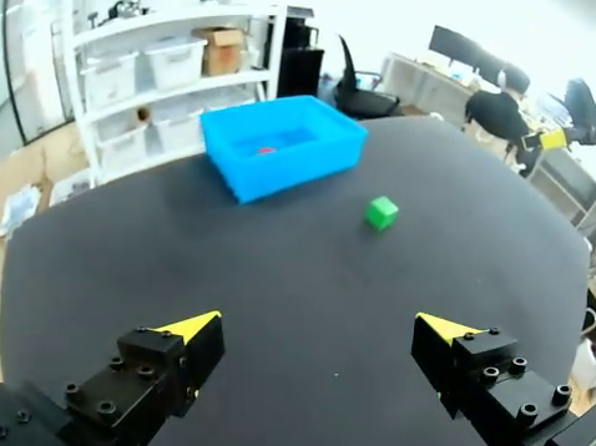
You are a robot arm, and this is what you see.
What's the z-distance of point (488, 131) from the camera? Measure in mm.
approximately 1256 millimetres
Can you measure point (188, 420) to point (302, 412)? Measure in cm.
approximately 10.1 centimetres
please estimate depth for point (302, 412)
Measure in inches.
approximately 7.3 inches
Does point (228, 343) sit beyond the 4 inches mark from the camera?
yes
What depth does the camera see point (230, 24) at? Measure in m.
approximately 1.345 metres
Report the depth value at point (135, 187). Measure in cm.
approximately 35.5 centimetres
